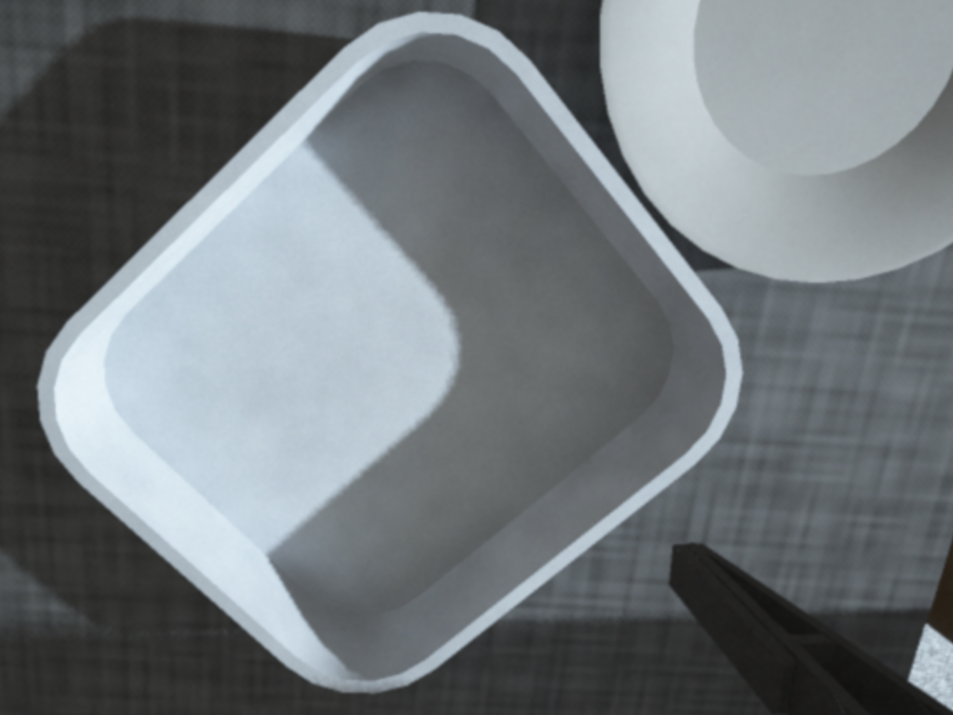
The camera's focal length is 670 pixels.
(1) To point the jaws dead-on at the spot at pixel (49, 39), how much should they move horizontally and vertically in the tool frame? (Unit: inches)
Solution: Left: 3.8 inches, up: 4.3 inches
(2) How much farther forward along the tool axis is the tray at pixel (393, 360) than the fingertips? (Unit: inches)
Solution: 5.5 inches
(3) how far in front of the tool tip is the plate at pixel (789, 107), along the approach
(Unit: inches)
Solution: 5.4 inches
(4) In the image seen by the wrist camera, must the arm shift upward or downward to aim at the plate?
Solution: Up
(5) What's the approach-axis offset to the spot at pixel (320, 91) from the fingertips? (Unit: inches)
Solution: 3.9 inches
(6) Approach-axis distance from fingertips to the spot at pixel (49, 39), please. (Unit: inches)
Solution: 5.4 inches
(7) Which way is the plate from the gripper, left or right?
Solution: Right
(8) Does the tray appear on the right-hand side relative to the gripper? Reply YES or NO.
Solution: YES
